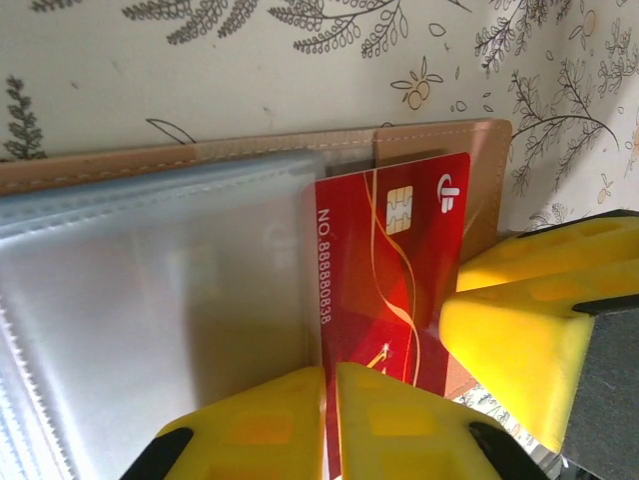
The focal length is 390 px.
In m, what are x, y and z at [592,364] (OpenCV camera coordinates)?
(0.057, 0.026, 0.082)

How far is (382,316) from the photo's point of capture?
0.106 meters

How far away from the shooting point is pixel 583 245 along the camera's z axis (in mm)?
115

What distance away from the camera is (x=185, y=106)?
0.072m

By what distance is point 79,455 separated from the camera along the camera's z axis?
0.247ft

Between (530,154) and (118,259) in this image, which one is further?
(530,154)

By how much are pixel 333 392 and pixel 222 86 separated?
0.254 ft

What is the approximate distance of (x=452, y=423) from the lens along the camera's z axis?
2.48 inches

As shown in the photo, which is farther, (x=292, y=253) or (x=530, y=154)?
(x=530, y=154)

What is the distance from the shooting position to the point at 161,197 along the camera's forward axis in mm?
70

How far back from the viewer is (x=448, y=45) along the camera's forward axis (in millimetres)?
107

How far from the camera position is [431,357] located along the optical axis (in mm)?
127

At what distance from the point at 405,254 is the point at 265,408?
0.183ft

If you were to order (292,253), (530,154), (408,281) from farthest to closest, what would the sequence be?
(530,154) → (408,281) → (292,253)

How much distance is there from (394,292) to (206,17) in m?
0.077

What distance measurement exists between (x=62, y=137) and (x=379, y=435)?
70 mm

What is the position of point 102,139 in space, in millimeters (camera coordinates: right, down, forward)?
(-38, -17, 66)

